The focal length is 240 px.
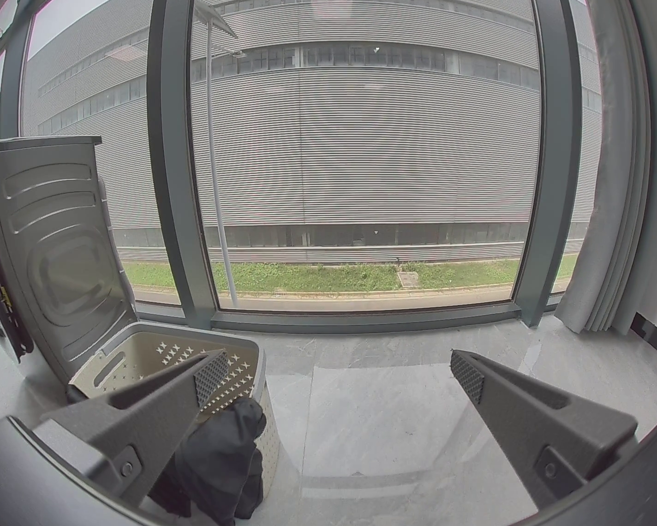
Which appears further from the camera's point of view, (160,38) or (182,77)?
(182,77)

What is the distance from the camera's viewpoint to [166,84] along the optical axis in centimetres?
55.9

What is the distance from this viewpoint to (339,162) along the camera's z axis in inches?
30.96

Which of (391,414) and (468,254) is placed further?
(468,254)

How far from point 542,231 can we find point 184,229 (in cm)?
143.2

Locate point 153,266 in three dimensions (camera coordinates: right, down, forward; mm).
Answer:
(-828, 39, 992)

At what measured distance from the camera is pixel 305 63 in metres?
0.634

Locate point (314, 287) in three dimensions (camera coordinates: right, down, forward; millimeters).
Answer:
(-59, 104, 1006)

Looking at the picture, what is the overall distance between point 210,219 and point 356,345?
76.9cm

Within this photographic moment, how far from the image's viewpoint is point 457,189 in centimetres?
81.8

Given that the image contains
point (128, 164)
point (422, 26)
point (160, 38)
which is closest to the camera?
point (160, 38)

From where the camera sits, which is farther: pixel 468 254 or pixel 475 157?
pixel 468 254

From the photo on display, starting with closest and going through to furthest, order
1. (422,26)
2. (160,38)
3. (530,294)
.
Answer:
(160,38), (422,26), (530,294)

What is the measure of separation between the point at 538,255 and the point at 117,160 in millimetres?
1882

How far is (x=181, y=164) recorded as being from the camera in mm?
736

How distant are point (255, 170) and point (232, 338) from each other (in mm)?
590

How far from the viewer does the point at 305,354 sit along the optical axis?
2.975 ft

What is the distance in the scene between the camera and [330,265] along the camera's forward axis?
961 mm

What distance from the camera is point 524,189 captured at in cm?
80.3

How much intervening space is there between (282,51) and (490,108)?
78.9 centimetres

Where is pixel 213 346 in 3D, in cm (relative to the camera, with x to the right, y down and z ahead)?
(-25.4, 19.0, 49.7)

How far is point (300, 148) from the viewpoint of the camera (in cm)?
76.7

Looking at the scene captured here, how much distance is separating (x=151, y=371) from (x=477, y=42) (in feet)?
4.895
